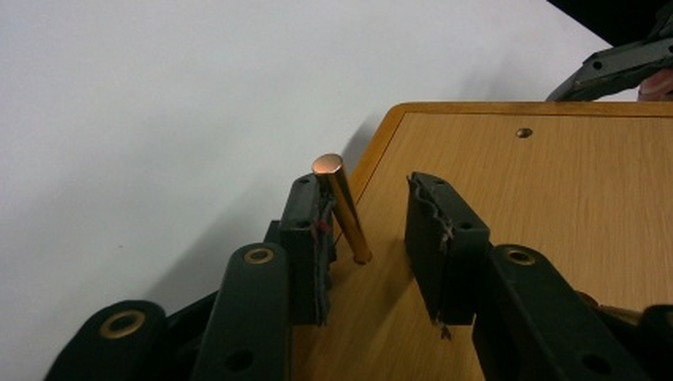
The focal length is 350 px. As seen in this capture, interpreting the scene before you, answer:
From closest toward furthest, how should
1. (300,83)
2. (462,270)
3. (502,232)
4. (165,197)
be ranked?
1. (462,270)
2. (502,232)
3. (165,197)
4. (300,83)

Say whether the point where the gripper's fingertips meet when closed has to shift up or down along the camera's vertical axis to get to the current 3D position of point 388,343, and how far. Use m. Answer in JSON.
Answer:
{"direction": "down", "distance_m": 0.033}

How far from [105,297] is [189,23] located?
13.7 centimetres

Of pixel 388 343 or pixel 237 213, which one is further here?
pixel 237 213

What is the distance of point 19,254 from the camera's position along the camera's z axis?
105 millimetres

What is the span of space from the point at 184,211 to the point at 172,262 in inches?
0.77

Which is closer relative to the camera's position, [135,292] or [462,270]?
[462,270]

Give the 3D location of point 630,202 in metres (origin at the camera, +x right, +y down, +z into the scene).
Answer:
(0.086, 0.003, 0.100)

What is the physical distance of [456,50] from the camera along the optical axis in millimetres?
251

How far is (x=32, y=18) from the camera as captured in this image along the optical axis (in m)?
0.146

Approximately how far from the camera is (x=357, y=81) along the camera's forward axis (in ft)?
0.647

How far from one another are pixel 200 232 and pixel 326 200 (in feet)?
0.200

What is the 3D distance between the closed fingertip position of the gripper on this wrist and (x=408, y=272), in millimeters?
23

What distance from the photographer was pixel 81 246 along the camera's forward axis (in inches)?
4.39

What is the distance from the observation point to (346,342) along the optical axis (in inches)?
3.65

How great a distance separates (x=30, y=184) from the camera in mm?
115

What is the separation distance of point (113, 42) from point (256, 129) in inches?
2.95

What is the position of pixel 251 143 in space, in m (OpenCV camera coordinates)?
(-0.038, -0.021, 0.153)

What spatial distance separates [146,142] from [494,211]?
0.131m

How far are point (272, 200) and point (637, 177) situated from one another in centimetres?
12.5

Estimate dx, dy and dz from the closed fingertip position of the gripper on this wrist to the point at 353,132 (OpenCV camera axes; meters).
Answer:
(-0.001, -0.037, 0.063)

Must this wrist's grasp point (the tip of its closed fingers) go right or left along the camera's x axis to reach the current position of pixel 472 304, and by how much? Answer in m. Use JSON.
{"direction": "right", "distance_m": 0.020}

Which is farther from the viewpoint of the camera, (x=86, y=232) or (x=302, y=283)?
(x=86, y=232)

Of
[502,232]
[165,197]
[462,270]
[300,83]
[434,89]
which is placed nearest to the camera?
[462,270]

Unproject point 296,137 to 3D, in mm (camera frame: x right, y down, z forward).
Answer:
(-19, -25, 163)

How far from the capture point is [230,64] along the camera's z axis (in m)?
0.171

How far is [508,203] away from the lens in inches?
4.40
